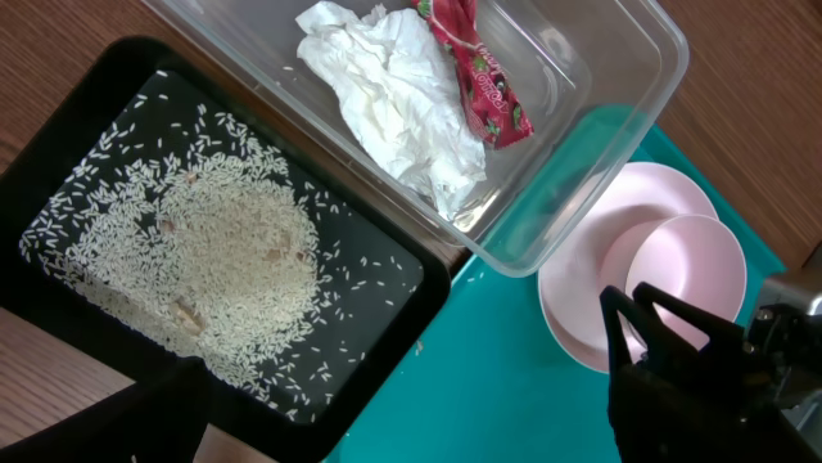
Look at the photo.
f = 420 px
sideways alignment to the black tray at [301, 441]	Left by 3 inches.
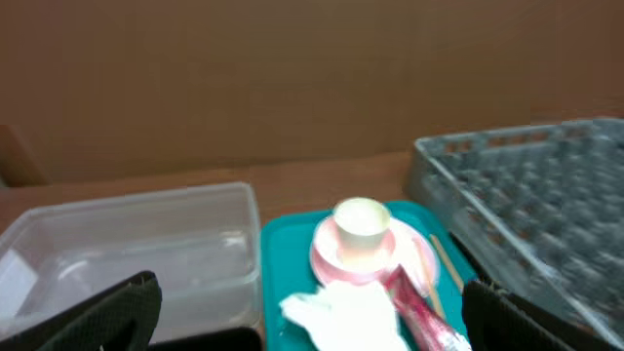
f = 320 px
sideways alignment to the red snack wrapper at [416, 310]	Right by 5 inches.
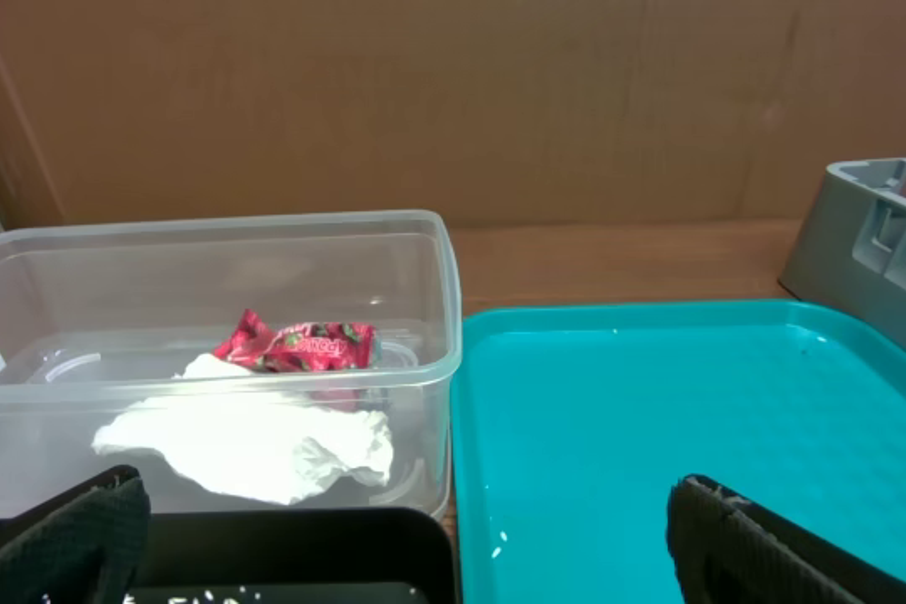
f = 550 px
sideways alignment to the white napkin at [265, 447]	Left by 3 inches.
